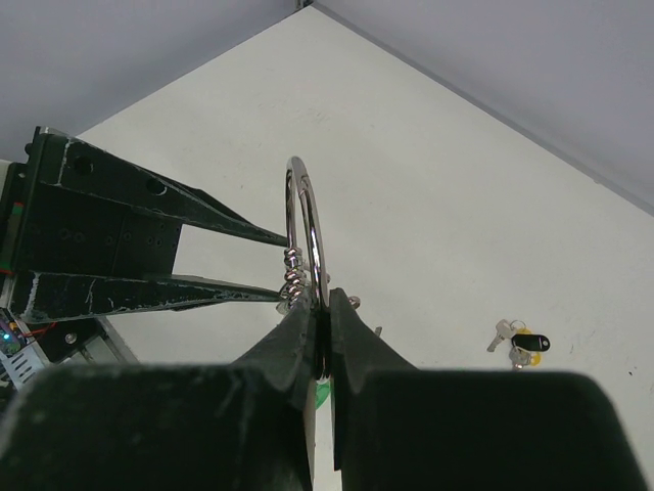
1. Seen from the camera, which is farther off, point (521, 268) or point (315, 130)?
point (315, 130)
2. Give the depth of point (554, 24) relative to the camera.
23 inches
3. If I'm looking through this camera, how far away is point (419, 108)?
29 inches
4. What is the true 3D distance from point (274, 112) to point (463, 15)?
14 inches
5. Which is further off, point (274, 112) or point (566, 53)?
point (274, 112)
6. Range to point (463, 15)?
26 inches
